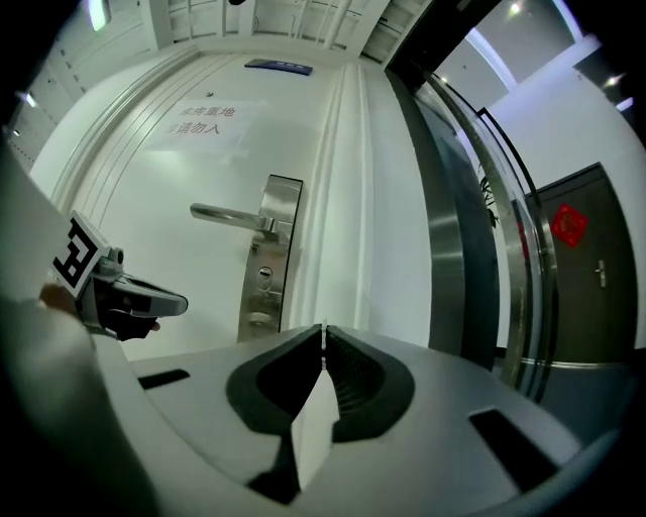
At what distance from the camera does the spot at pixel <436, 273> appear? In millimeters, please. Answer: 293
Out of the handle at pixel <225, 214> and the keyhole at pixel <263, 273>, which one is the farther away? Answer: keyhole
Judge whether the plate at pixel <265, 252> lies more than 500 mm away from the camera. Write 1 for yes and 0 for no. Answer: 0
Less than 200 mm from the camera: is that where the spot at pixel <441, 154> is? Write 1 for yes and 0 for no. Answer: 0
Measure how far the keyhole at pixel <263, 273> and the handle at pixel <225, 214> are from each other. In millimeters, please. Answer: 107
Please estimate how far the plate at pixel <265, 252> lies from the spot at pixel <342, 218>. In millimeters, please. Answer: 142
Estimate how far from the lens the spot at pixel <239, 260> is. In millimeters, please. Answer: 243
